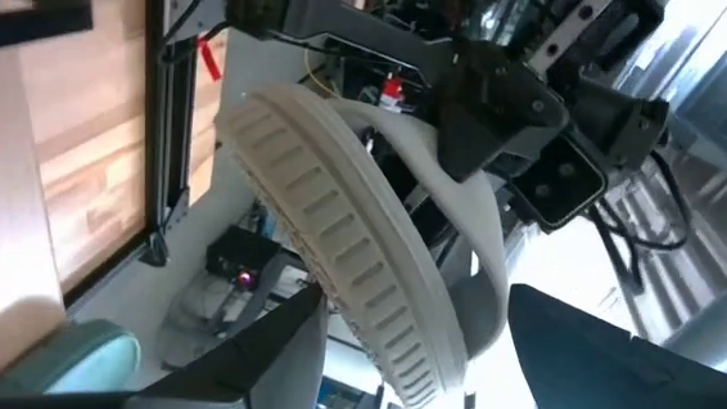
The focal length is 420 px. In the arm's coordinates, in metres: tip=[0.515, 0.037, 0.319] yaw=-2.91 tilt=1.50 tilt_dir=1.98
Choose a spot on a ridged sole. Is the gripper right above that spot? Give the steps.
Ridged sole: at (347, 245)
Where the gripper would land: left of the picture
Gap right in the picture ~ 0.007 m
Gap up in the picture ~ 0.009 m
Picture right, in the arm's axes = (cos(yaw), sin(yaw)) = (cos(-2.91), sin(-2.91)) = (-0.973, -0.230)
Picture up, in the arm's axes = (-sin(yaw), cos(yaw)) = (0.230, -0.973)
Move = gap right * picture right + gap up * picture up = 0.007 * (-0.973, -0.230) + 0.009 * (0.230, -0.973) = (-0.005, -0.010) m
Target = tip + move = (0.515, 0.037) + (-0.005, -0.010) = (0.510, 0.027) m
Distance to move = sqrt((-0.005)**2 + (-0.010)**2) = 0.011 m
Lined up (within 0.02 m)? 0.011 < 0.02, so yes
